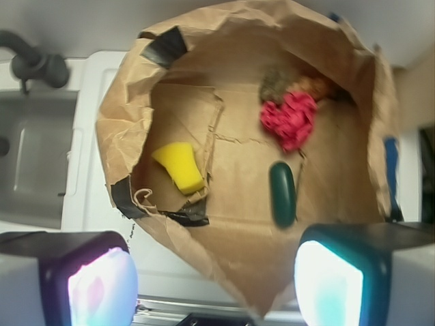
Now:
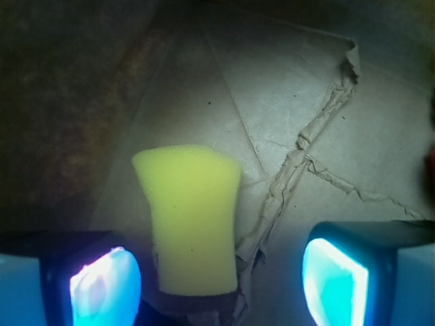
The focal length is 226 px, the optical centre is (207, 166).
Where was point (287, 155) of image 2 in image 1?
[206, 135]
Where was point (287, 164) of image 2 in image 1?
[207, 138]
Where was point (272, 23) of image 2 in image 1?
[185, 86]
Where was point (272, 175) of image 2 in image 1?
[203, 144]
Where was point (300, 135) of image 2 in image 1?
[208, 126]
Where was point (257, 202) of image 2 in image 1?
[201, 156]
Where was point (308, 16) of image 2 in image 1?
[198, 79]
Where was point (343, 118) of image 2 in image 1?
[224, 115]
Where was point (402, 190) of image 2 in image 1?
[254, 134]
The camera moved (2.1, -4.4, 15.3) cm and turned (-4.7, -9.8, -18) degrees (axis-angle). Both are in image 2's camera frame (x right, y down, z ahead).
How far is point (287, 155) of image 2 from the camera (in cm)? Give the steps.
Match in image 1: (206, 135)
Lens distortion: small
Corrected for the turn = (206, 135) rotated by (4.7, 9.8, 18) degrees = (258, 123)
Disparity in y = 123 − 155 = -32 px
Pixels from centre = 123 − 166 = -43 px
Depth = (focal length × move down − pixels from centre × move ahead) ÷ disparity = (226 × (-4.4) − (-43) × 15.3) ÷ (-32) = (-994.4 − (-657.9)) ÷ (-32) = -336.5 ÷ (-32) = 10.5 cm
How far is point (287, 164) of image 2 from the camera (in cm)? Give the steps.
Match in image 1: (207, 138)
Lens distortion: small
Corrected for the turn = (207, 138) rotated by (4.7, 9.8, 18) degrees = (258, 126)
Disparity in y = 126 − 164 = -38 px
Pixels from centre = 126 − 166 = -40 px
Depth = (focal length × move down − pixels from centre × move ahead) ÷ disparity = (226 × (-4.4) − (-40) × 15.3) ÷ (-38) = (-994.4 − (-612)) ÷ (-38) = -382.4 ÷ (-38) = 10.1 cm
